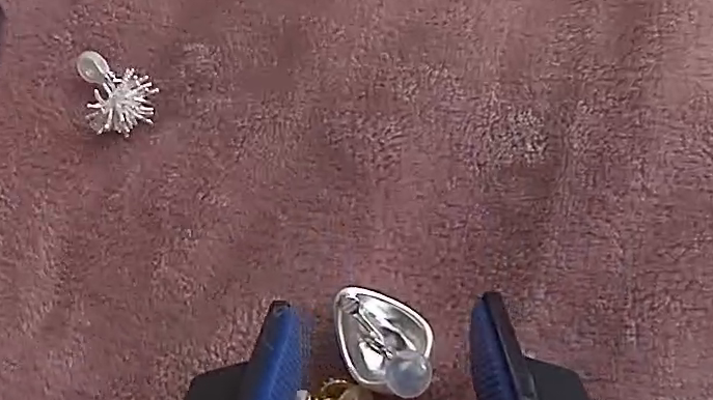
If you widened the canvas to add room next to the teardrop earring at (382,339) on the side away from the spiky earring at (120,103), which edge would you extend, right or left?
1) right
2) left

1)

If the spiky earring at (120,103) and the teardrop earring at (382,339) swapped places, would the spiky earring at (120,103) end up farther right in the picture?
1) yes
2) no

1)

